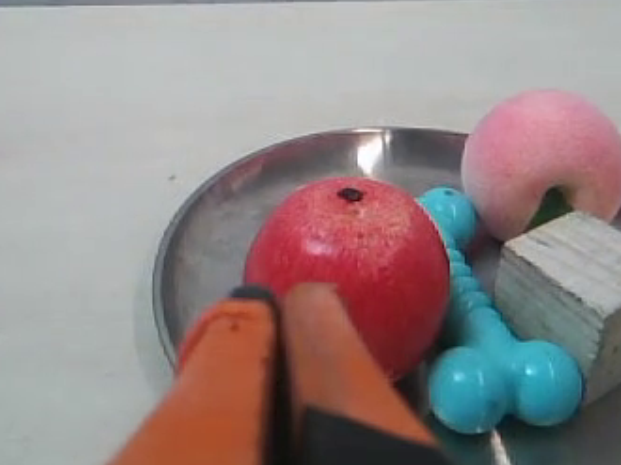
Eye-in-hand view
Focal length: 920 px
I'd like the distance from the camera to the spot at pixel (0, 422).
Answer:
35.2 centimetres
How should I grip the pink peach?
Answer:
Close the gripper gently around its widest part, since it is round and could roll away.
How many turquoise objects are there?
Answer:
One
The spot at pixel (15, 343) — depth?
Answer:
38.4 centimetres
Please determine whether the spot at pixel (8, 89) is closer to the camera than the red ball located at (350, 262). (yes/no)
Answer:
No
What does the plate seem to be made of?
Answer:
Shiny metal
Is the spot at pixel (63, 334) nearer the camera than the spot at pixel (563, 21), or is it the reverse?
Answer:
The spot at pixel (63, 334)
